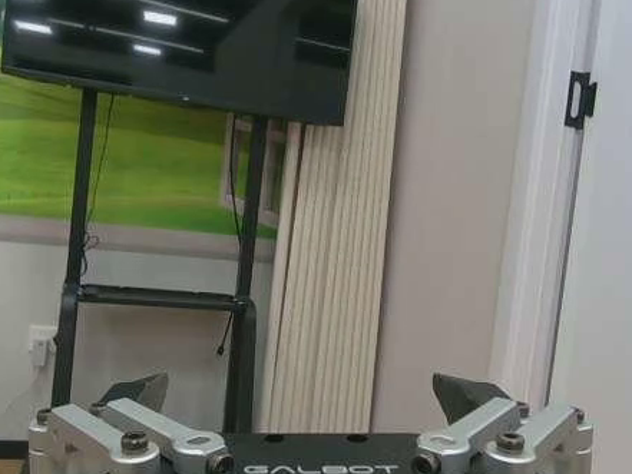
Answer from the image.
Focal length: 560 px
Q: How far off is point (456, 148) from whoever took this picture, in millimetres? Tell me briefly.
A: Point (456, 148) appears at a camera distance of 1581 millimetres.
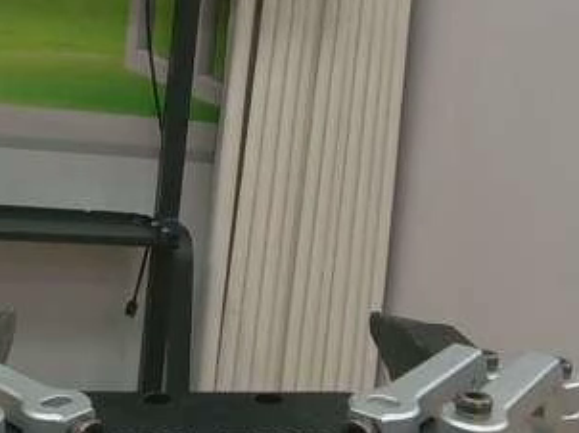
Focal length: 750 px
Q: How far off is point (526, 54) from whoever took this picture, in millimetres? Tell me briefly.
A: Point (526, 54) appears at a camera distance of 1274 millimetres.
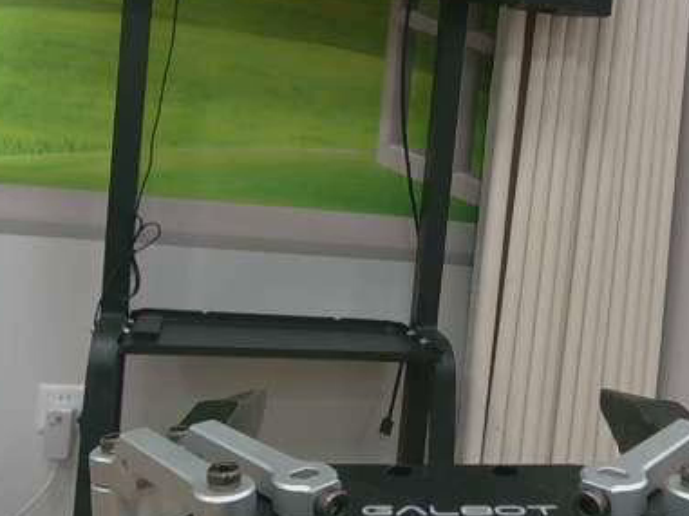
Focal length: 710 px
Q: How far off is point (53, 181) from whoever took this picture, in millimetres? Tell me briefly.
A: Point (53, 181) appears at a camera distance of 1226 millimetres.
